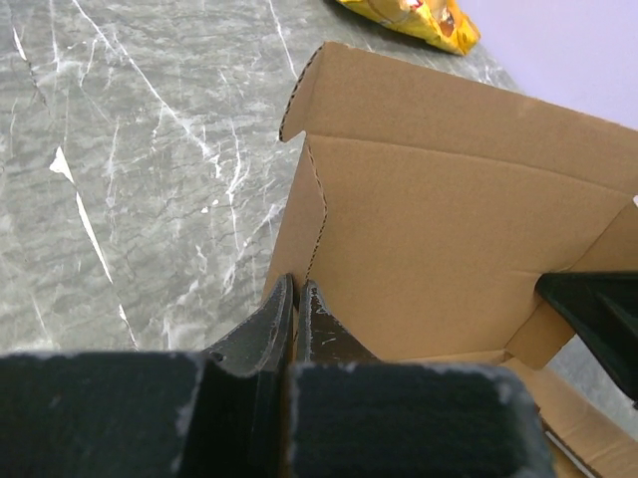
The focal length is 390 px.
- How far the fingers are from the box at (444, 189)? [centimetres]
- 7.9cm
